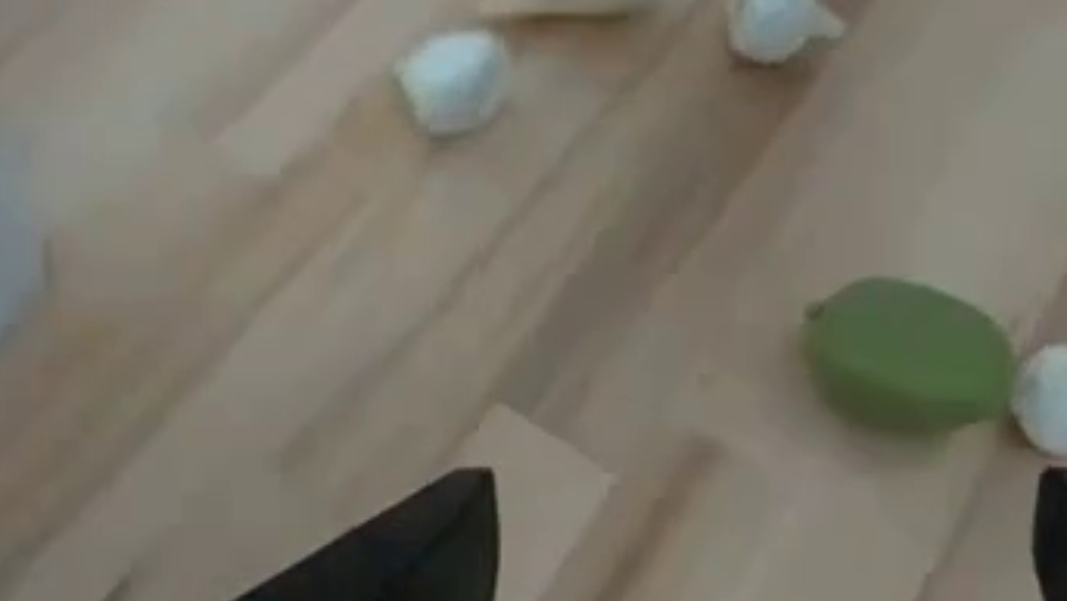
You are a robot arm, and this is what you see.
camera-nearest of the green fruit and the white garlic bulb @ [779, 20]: The green fruit
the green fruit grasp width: 5.8 cm
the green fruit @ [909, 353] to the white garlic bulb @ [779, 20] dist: 12.7 cm
